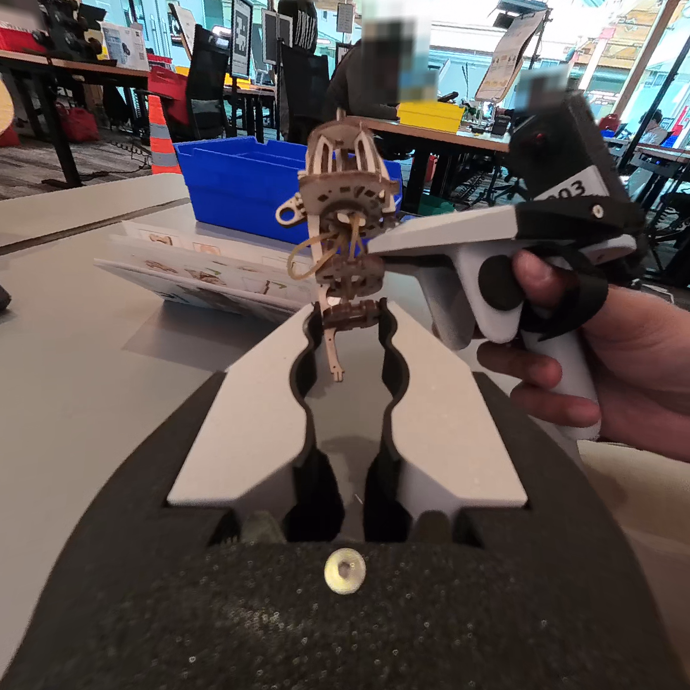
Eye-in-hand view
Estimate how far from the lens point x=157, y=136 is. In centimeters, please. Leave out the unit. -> 159.4
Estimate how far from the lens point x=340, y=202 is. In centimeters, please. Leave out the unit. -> 12.8
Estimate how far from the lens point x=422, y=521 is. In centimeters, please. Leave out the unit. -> 6.0
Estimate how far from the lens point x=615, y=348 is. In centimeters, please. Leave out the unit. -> 15.8
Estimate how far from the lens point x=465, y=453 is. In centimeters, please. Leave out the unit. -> 7.2
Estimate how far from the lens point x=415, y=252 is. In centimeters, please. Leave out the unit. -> 14.4
